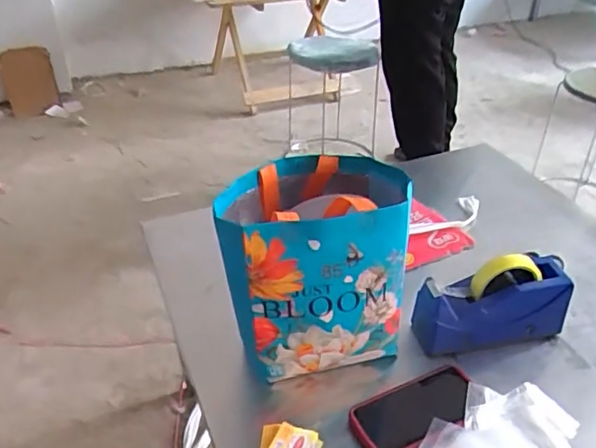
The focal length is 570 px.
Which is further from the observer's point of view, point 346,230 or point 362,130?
point 362,130

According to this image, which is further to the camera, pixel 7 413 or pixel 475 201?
pixel 7 413

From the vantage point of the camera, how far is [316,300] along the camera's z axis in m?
0.700

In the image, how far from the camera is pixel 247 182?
2.464 feet

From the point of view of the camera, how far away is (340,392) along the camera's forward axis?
2.646ft

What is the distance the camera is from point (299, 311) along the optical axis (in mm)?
707

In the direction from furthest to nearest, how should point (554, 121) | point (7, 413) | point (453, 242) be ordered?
point (554, 121)
point (7, 413)
point (453, 242)

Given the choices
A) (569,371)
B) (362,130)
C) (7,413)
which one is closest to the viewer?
(569,371)

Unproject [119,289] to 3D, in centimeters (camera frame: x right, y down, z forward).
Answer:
(-53.5, 19.7, 169.8)

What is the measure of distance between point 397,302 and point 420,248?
307mm

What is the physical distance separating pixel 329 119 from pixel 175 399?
1.649 m

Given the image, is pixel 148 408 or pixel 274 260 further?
pixel 148 408

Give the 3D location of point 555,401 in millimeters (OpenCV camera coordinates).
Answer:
(332, 229, 730)

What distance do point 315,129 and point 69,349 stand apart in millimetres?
1565

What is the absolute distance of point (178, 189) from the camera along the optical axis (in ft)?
6.896

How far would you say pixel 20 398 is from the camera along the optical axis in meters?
1.389

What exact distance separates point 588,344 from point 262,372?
0.481 metres

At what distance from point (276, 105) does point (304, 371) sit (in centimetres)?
216.5

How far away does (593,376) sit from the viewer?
76.6 cm

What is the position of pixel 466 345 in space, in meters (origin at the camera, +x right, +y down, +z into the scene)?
(0.238, 0.171, 0.797)

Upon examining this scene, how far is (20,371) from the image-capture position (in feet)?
4.692

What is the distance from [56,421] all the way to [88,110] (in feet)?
5.605

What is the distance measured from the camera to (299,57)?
204.0 centimetres
